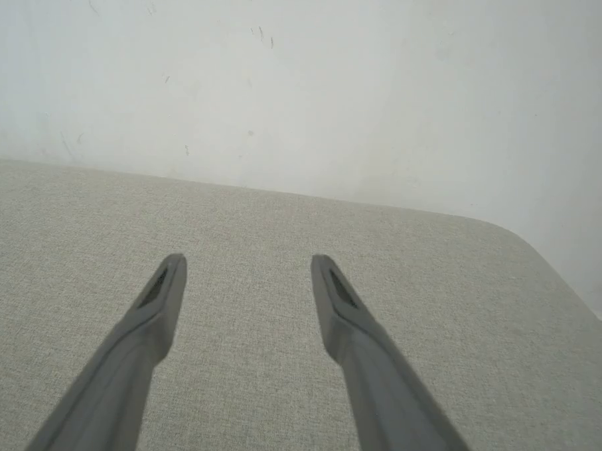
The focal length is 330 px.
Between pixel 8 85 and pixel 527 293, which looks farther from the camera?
pixel 8 85

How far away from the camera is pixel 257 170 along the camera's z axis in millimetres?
646

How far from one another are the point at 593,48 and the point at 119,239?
0.719 m

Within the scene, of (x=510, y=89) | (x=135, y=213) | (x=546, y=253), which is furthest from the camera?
(x=546, y=253)

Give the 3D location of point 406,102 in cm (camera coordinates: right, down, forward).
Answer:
(17.4, -20.6, 57.4)

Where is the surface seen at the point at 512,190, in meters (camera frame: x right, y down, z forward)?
(0.392, -0.065, 0.666)

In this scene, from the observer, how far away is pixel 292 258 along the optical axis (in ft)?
1.185

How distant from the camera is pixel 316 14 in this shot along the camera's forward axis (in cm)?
49.8

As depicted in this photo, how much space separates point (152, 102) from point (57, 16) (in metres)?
0.206

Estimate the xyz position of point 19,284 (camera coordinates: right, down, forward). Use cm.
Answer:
(-25.3, 5.4, 25.9)

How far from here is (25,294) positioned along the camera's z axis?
25.3 cm

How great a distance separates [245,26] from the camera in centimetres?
50.4

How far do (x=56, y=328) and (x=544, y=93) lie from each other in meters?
0.731

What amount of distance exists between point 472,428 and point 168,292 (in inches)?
10.05

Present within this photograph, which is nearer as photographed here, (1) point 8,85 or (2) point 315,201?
(2) point 315,201

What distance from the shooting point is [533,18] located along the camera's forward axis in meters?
0.505

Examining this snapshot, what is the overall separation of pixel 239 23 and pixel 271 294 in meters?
0.437

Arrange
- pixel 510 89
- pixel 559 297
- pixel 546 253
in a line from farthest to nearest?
pixel 546 253
pixel 510 89
pixel 559 297

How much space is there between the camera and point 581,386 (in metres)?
0.302

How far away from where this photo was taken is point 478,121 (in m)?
0.592

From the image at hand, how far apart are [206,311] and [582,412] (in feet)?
1.020

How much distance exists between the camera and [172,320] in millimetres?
86

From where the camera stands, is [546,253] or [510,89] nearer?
[510,89]
